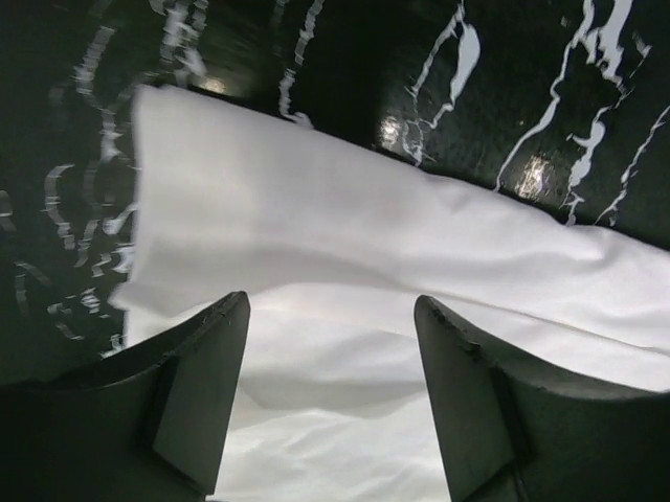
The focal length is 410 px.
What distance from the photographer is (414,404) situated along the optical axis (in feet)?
0.789

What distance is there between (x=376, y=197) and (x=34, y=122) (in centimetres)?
14.2

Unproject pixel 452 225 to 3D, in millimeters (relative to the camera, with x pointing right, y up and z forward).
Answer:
(54, 14, 190)

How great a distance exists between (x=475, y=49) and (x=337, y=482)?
0.262 meters

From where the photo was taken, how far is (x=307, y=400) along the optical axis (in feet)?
0.769

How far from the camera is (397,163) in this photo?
176 millimetres

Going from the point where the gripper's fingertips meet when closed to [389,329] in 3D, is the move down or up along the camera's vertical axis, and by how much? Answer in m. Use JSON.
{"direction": "down", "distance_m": 0.020}

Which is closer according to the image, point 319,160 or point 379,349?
point 319,160

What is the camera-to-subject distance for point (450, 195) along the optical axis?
0.602 feet

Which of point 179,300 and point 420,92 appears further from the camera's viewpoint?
point 179,300

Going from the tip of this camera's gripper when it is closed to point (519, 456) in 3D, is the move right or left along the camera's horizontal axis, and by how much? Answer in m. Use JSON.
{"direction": "right", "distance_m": 0.032}

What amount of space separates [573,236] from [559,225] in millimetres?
11

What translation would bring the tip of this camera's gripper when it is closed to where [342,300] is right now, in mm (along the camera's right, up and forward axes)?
(5, -4, 56)

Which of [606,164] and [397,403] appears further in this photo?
[397,403]

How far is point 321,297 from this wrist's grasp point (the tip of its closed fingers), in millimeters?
55

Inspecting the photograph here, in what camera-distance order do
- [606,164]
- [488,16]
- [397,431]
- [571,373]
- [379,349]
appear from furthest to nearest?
[397,431]
[379,349]
[606,164]
[488,16]
[571,373]

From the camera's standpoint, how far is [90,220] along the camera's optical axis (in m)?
0.180

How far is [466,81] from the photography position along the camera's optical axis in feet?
0.539

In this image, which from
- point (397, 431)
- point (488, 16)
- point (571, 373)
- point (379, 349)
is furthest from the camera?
point (397, 431)

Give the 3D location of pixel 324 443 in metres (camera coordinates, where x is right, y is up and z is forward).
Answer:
(-0.008, -0.117, 0.252)

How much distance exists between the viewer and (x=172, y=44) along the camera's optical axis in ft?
0.498

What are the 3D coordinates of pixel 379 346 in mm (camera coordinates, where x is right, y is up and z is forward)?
(23, -49, 219)

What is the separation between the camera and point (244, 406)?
234mm

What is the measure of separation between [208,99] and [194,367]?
111mm

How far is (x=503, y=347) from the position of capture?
0.315ft

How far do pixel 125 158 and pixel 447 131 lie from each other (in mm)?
136
